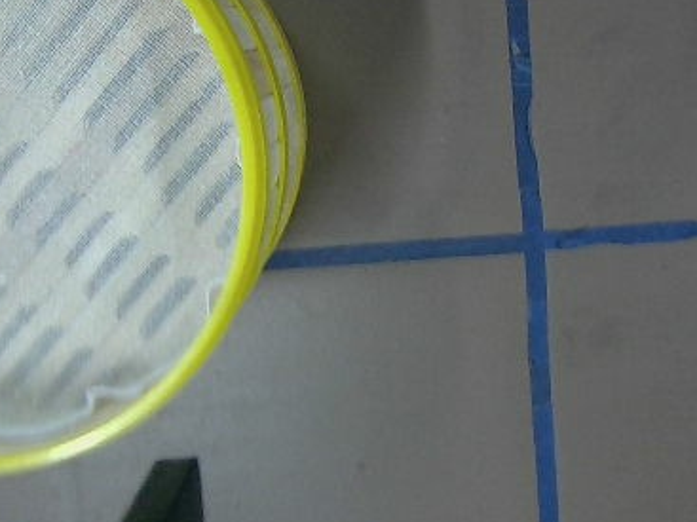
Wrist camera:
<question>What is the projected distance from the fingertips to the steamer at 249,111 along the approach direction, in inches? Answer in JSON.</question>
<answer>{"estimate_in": 5.5}</answer>
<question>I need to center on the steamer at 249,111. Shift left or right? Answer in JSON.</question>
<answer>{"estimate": "left"}</answer>
